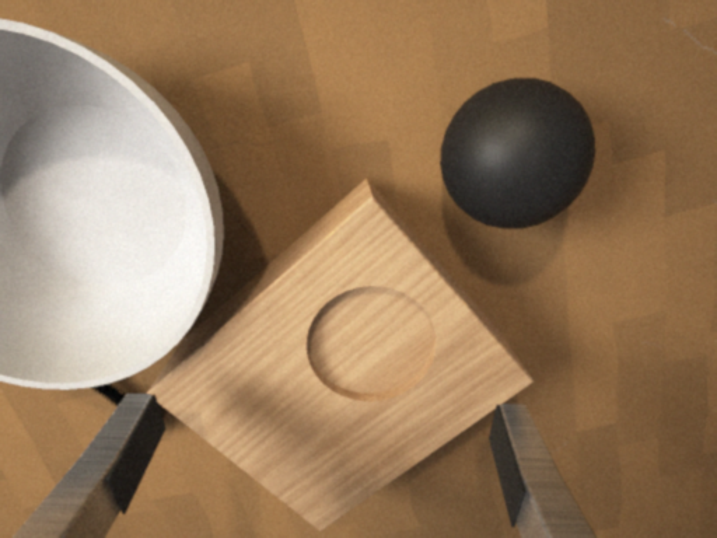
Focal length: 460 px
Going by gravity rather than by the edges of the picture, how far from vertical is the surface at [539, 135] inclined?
68 deg
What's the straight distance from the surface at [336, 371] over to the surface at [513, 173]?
75 millimeters
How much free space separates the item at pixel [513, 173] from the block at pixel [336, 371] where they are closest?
15 millimeters
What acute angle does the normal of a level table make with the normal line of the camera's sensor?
20 deg
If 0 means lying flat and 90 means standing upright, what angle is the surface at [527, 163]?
10 deg
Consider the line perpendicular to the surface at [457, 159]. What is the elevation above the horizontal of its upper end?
25 deg
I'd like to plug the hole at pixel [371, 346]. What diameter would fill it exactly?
37 millimeters
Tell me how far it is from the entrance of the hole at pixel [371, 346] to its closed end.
4 millimeters
